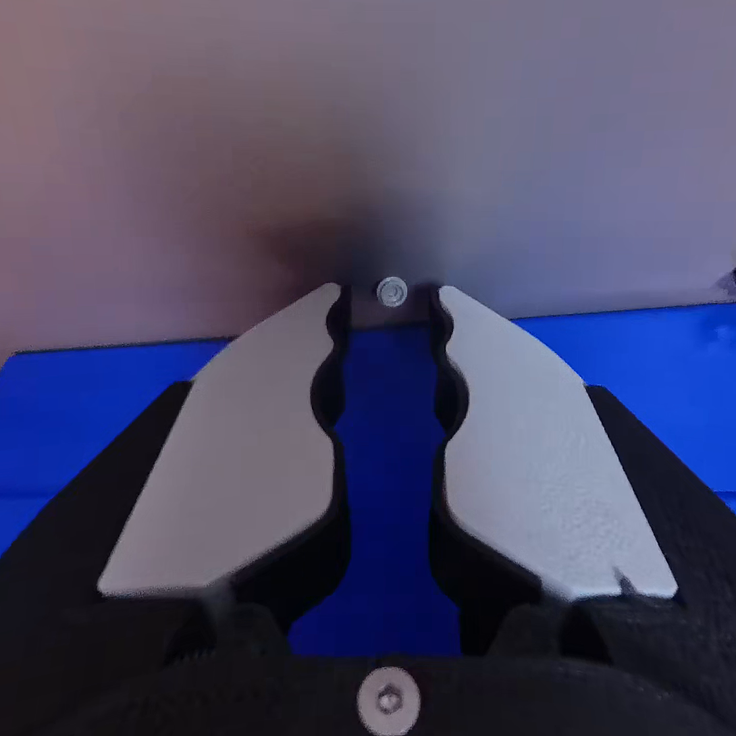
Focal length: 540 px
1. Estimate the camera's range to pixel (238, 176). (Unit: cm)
10.2
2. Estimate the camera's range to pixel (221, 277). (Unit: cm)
14.4
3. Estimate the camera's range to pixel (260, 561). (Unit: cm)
6.8
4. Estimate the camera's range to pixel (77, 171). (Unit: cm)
10.3
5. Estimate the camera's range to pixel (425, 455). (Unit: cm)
14.1
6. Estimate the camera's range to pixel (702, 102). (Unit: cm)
7.9
